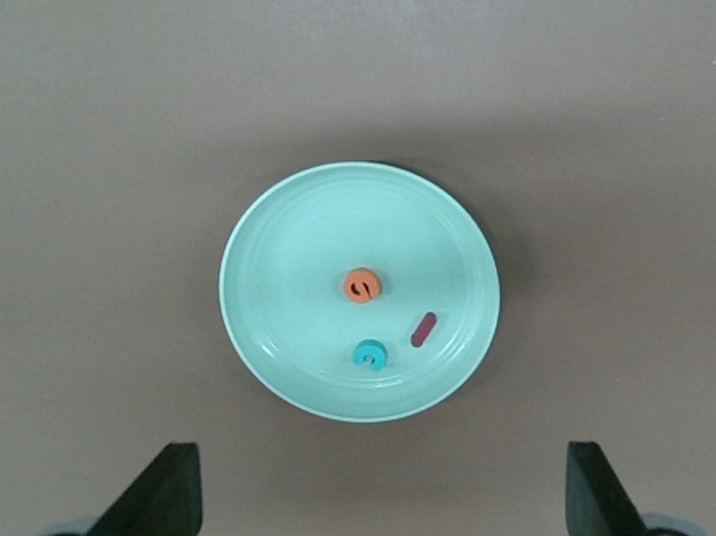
camera depth of the blue plate at pixel (340, 357) (mm): 471
the blue plate at pixel (340, 357) real width (mm): 196
